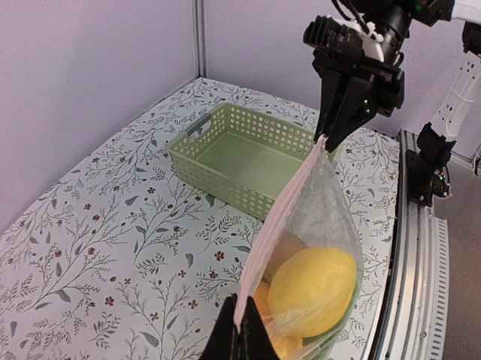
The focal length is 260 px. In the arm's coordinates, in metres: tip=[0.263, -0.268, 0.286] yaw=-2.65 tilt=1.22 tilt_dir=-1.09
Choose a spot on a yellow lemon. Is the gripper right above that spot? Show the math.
Yellow lemon: at (311, 290)
Going straight down, the gripper lands at: (232, 355)
Gap right in the picture ≈ 0.057 m
Gap up in the picture ≈ 0.033 m
Picture right, in the arm's axes = (cos(yaw), sin(yaw)) = (cos(-2.65), sin(-2.65)) = (-0.882, -0.472)
Picture up, in the arm's axes = (-sin(yaw), cos(yaw)) = (0.472, -0.882)
Move = gap right · picture right + gap up · picture up = 0.057 · (-0.882, -0.472) + 0.033 · (0.472, -0.882) = (-0.035, -0.056) m
New position = tip + move = (0.263, -0.268) + (-0.035, -0.056) = (0.228, -0.324) m
Length of the move = √((-0.035)² + (-0.056)²) = 0.066 m
Lined up (within 0.02 m)? 0.066 ≥ 0.02, so no
